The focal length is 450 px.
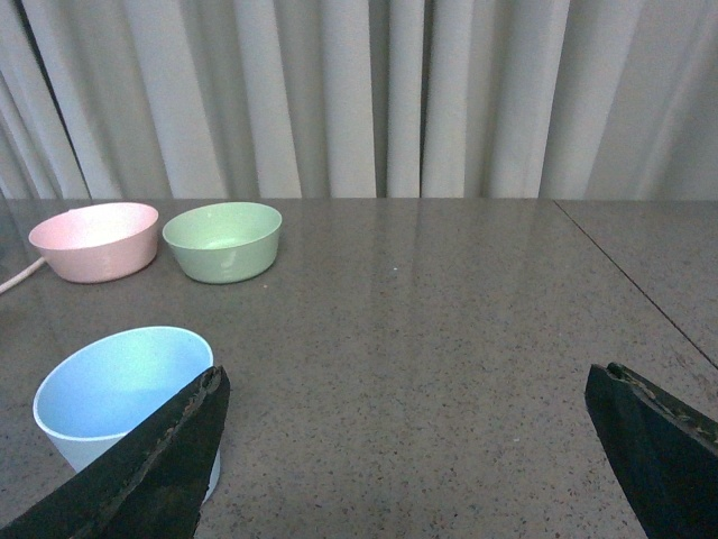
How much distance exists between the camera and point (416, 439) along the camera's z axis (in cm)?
26.9

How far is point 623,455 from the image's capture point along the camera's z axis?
8.8cm

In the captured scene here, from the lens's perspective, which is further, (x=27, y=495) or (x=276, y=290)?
(x=276, y=290)

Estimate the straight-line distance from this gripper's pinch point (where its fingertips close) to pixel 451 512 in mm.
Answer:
167

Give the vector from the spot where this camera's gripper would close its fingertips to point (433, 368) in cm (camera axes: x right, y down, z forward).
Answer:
(4.6, 4.6, 22.3)

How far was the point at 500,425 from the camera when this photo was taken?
0.277 metres

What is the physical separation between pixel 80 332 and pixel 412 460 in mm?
290

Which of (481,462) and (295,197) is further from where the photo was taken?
(295,197)

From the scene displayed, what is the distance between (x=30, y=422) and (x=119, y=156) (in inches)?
17.94

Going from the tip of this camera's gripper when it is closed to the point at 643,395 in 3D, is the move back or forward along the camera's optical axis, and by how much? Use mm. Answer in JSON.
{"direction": "back", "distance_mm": 17}

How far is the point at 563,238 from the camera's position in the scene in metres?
0.514

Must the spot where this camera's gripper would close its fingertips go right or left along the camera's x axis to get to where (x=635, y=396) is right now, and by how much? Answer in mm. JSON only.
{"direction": "right", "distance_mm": 44}

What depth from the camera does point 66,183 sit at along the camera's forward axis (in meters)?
0.630

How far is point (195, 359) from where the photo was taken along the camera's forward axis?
9.16 inches

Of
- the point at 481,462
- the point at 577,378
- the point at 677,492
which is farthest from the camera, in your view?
the point at 577,378

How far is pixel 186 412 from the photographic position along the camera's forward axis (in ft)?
0.264

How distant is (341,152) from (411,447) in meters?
0.444

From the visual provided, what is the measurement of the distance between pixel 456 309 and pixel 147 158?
499 millimetres

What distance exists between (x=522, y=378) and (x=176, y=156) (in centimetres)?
52.8

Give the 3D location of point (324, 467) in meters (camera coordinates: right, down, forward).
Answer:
(-0.020, 0.109, 0.253)

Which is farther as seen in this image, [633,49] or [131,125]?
[131,125]

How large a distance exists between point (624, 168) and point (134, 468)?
2.418 feet

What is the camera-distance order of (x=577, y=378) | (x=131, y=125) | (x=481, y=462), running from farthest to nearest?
1. (x=131, y=125)
2. (x=577, y=378)
3. (x=481, y=462)

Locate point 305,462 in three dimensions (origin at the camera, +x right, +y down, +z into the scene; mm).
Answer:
(-31, 108, 256)

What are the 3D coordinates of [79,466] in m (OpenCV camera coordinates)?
(-0.119, 0.081, 0.187)

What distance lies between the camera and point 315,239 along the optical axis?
1.687 feet

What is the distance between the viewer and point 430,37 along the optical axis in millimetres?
544
